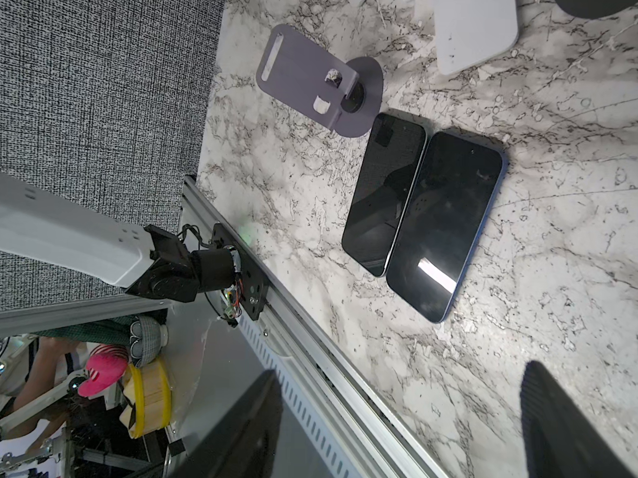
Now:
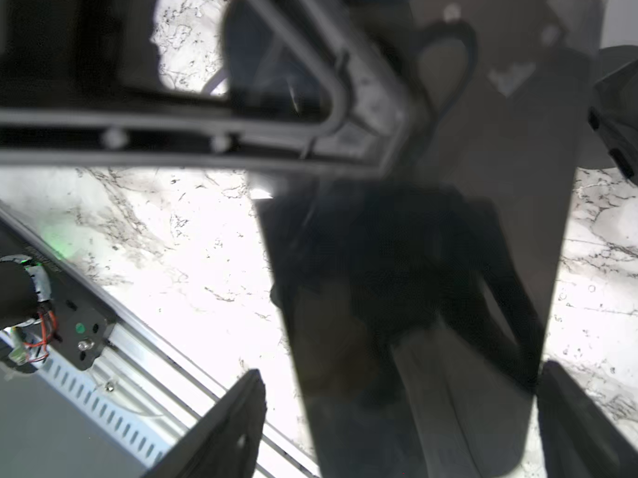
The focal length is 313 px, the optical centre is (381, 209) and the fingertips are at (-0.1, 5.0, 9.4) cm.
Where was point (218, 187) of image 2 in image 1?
[311, 171]
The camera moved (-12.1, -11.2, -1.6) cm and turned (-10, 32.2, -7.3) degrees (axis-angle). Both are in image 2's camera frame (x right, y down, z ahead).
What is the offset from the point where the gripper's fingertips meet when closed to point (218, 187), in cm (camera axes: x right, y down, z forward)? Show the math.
Same point in image 1: (311, 171)
Lens distortion: small
Corrected for the turn = (311, 171) rotated by (10, -32.2, 7.3) degrees = (73, 59)
Disparity in x = 73 - 218 = -145 px
Pixels from centre = 73 - 381 = -308 px
Depth = (focal length × move right - pixels from centre × move ahead) / disparity = (313 × (-12.1) - (-308) × (-1.6)) / (-145) = (-3787.3 - 492.8) / (-145) = -4280.1 / (-145) = 29.5 cm
Right of the camera = (x - centre x) × depth / focal length = (218 - 381) × 29.5 / 313 = -15.4 cm
Down from the camera = (y - centre y) × depth / focal length = (187 - 209) × 29.5 / 313 = -2.1 cm
From the fingertips = (right, down, depth) - fingertips = (-15.4, -2.1, 29.5) - (-0.1, 5.0, 9.4) = (-15.3, -7.1, 20.1) cm
Between the fingers? no
